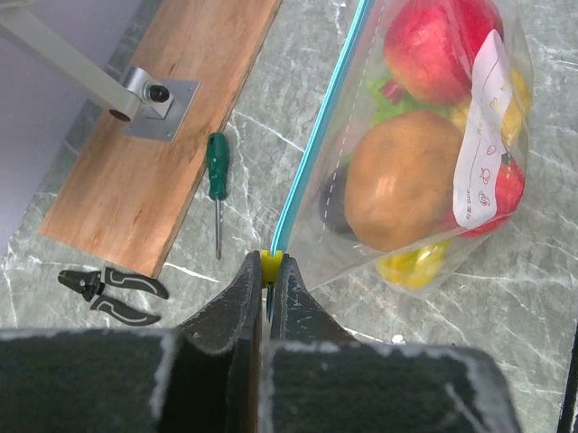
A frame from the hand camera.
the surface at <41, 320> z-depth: 50 cm
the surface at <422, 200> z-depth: 22 cm
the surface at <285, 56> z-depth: 53 cm
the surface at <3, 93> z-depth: 54 cm
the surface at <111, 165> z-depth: 54 cm
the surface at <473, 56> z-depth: 23 cm
